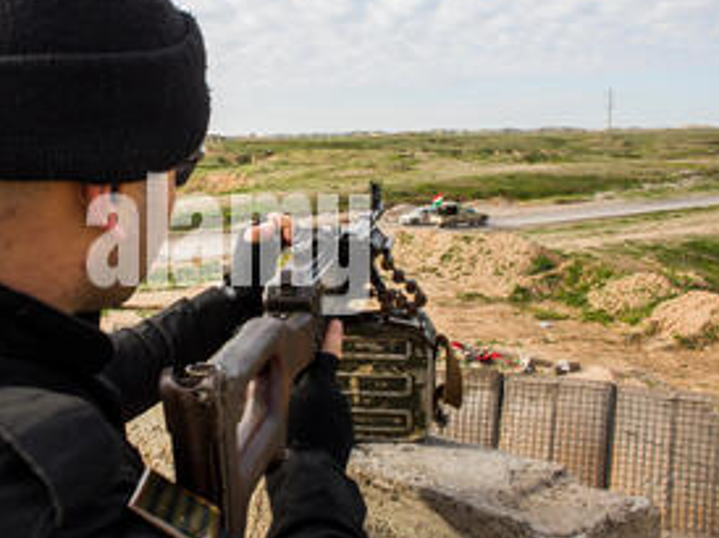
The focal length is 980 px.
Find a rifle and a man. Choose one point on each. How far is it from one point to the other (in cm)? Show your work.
Rifle: at (287, 342), depth ≈ 92.5 cm
Man: at (19, 360), depth ≈ 68.3 cm
Offset across the image ≈ 20.1 cm
Depth offset = 92.5 - 68.3 = 24.2 cm
Straight-line distance = √(offset across the image² + depth offset²) = √(20.1² + 24.2²) = 31.5 cm
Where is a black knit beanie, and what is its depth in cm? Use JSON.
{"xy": [48, 66], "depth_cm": 67.6}
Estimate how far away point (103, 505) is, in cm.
58.0
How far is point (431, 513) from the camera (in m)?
1.045
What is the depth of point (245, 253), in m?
1.218
